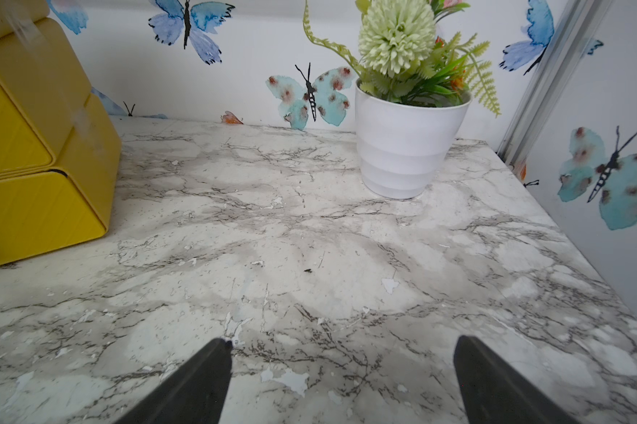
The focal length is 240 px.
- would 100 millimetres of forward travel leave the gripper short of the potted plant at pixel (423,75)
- Yep.
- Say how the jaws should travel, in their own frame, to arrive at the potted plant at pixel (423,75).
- Right: 79 millimetres, up: 95 millimetres and forward: 196 millimetres.
